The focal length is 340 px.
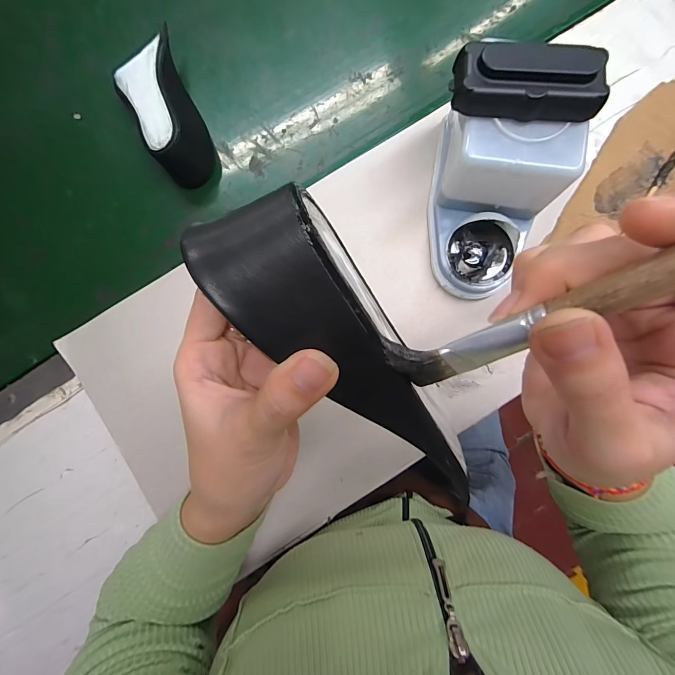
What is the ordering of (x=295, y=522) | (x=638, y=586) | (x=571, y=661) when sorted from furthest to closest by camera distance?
(x=295, y=522) → (x=638, y=586) → (x=571, y=661)

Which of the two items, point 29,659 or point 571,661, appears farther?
point 29,659

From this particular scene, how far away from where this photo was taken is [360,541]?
24.4 centimetres

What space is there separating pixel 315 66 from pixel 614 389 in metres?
0.468

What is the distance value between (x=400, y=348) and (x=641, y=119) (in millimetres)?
438

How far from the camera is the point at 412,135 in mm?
367

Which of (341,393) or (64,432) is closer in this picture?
(341,393)

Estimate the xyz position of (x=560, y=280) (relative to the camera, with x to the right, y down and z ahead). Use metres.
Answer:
(0.071, -0.018, 0.110)

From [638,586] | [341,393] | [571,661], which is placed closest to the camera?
[341,393]

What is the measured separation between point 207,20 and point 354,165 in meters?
0.260

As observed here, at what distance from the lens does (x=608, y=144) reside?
1.191ft

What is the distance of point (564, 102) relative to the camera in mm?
249

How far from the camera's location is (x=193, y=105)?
1.300ft

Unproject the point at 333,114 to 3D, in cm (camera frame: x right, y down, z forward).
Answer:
(-0.5, -26.0, 40.0)

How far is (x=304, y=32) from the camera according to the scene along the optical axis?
0.411 meters

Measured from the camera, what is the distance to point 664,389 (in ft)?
0.372

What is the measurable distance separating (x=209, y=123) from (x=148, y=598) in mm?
456

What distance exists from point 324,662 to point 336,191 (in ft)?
1.252

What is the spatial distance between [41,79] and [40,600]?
0.580 meters

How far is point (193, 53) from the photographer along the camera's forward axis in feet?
1.324

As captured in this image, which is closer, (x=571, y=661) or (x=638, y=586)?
(x=571, y=661)

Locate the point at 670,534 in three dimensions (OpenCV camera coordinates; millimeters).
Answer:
(229, 135, 235)

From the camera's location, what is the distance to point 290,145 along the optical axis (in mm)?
398
